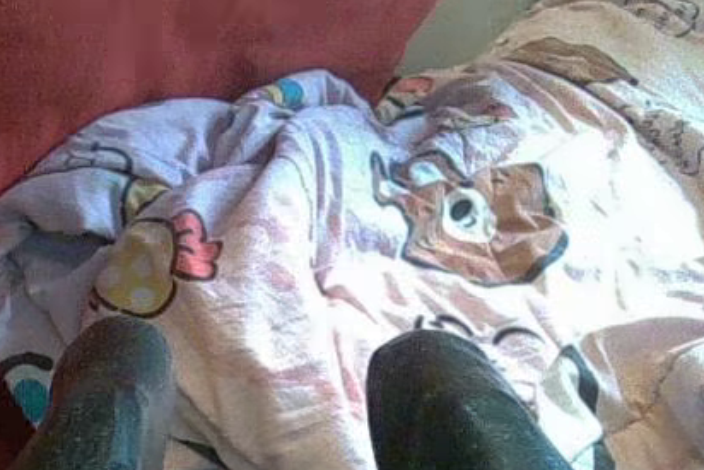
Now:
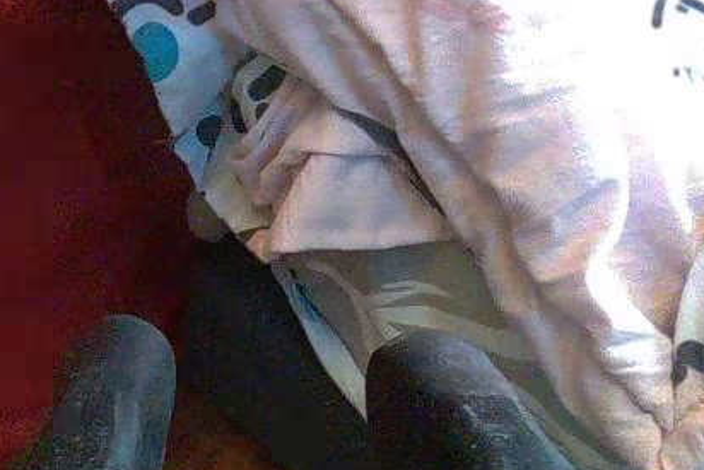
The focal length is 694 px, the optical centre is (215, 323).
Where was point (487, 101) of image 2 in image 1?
[271, 435]
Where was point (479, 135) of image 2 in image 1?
[271, 458]
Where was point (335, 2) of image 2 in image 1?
hidden
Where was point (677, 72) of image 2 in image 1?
hidden
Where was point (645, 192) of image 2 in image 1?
out of view
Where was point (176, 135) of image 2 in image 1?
hidden
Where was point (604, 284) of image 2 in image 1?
out of view
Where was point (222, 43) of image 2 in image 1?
hidden
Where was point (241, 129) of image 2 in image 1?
hidden
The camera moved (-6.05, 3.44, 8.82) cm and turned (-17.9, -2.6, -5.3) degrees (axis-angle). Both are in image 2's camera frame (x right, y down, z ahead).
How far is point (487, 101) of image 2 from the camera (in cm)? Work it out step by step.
Same point in image 1: (271, 435)
Lens distortion: small
Without the rotation = (271, 435) rotated by (17.9, 2.6, 5.3) degrees = (302, 223)
Parallax in x = 302 - 487 = -185 px
Pixels from centre = 302 - 215 = 87 px
Depth = (focal length × move right - pixels from centre × move ahead) / parallax = (694 × (-6.05) - 87 × 8.82) / (-185) = (-4198.7 - 767.34) / (-185) = -4966.04 / (-185) = 26.8 cm
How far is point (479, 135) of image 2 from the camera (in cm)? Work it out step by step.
Same point in image 1: (271, 458)
Lens distortion: small
Without the rotation = (271, 458) rotated by (17.9, 2.6, 5.3) degrees = (300, 246)
Parallax in x = 300 - 479 = -179 px
Pixels from centre = 300 - 215 = 85 px
Depth = (focal length × move right - pixels from centre × move ahead) / parallax = (694 × (-6.05) - 85 × 8.82) / (-179) = (-4198.7 - 749.7) / (-179) = -4948.4 / (-179) = 27.6 cm
